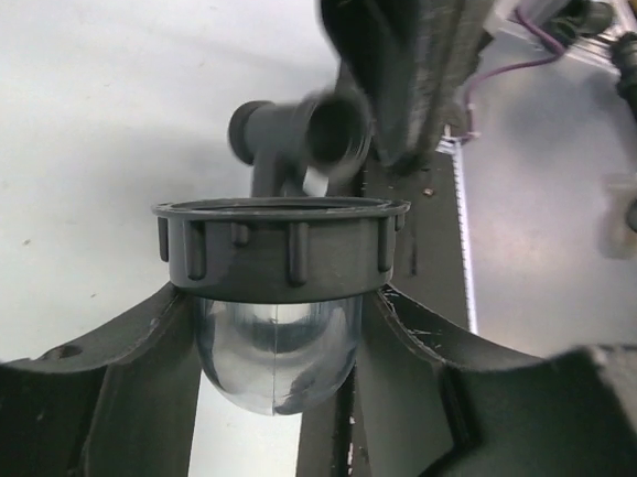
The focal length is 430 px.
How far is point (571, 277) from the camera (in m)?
0.49
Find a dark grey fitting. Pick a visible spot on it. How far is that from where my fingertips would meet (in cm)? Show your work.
Where the fingertips would meet: at (282, 267), depth ≈ 14.9 cm
Dark grey fitting: at (248, 250), depth ≈ 10.0 cm
Ahead = object depth - fingertip depth = 10.0 - 14.9 = -4.9 cm
Right of the fingertips ≈ -0.7 cm
Down from the fingertips ≈ -1.0 cm
Straight-line distance = sqrt(ahead^2 + right^2 + down^2) = sqrt((-4.9)^2 + (-0.7)^2 + (-1.0)^2) = 5.0 cm
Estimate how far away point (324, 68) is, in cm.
55.1
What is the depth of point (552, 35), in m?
0.71
